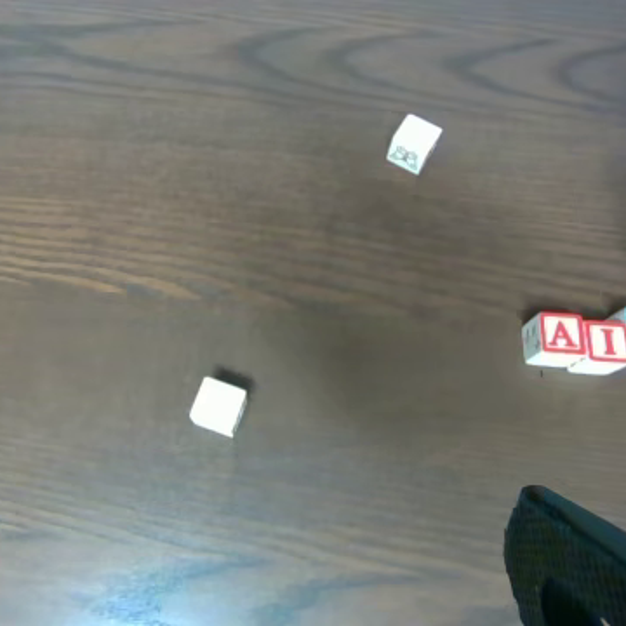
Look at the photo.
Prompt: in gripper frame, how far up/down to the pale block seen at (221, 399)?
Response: down by 149 mm

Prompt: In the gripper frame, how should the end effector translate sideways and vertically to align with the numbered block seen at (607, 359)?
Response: right by 248 mm, then down by 123 mm

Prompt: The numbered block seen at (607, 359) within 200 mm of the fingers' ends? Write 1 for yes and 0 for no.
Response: 0

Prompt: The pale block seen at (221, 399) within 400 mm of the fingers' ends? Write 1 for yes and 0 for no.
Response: 1

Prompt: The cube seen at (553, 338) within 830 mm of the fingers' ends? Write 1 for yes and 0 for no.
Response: 1

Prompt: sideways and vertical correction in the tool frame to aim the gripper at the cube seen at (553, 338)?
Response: right by 215 mm, then down by 114 mm

